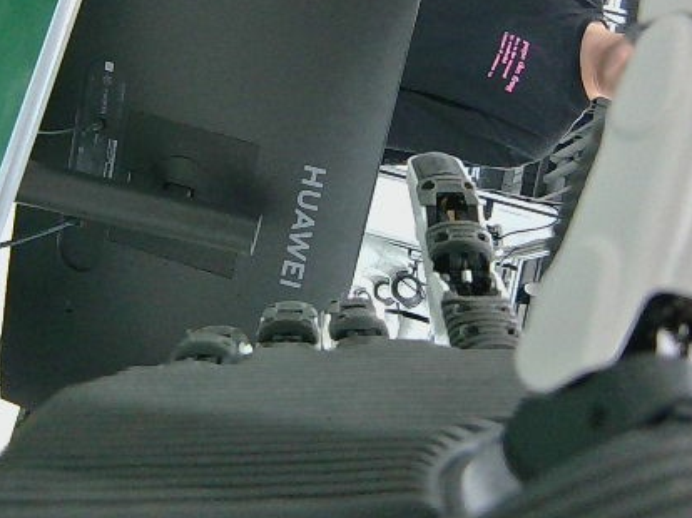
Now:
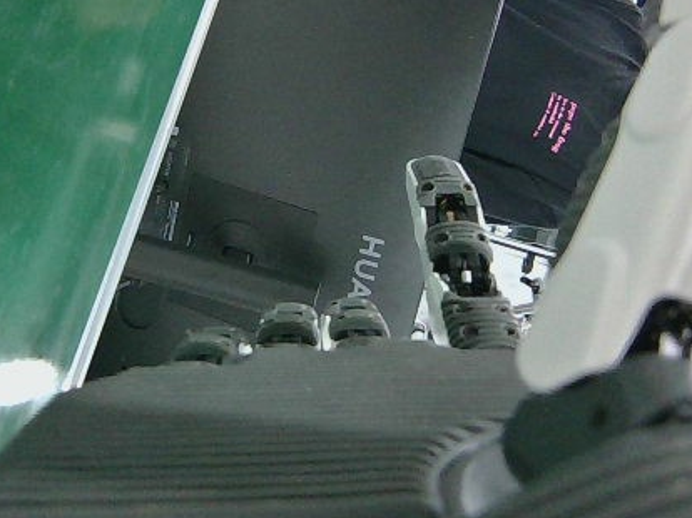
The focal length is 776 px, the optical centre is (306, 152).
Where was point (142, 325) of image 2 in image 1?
[86, 267]
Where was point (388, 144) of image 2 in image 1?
[328, 75]
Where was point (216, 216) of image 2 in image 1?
[155, 152]
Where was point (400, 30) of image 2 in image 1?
out of view
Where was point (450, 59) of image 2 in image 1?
out of view
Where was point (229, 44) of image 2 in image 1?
out of view
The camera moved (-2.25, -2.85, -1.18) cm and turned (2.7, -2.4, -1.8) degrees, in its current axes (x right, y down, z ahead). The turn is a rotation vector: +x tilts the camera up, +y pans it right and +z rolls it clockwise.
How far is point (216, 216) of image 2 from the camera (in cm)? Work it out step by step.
In image 1: (155, 152)
Lens distortion: small
Without the rotation = (155, 152) rotated by (-2.7, 2.4, 1.8) degrees = (188, 184)
Shift in y = 184 - 216 = -32 px
Pixels from centre = 184 - 152 = 32 px
Depth = (focal length · move down - pixels from centre · move ahead) / shift = (776 · (-2.85) - 32 · (-1.18)) / (-32) = (-2211.6 - (-37.76)) / (-32) = -2173.84 / (-32) = 67.9 cm
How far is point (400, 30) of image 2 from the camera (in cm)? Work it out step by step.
In image 1: out of view, so can't triangulate
Depth by eye ≈ 61.9 cm
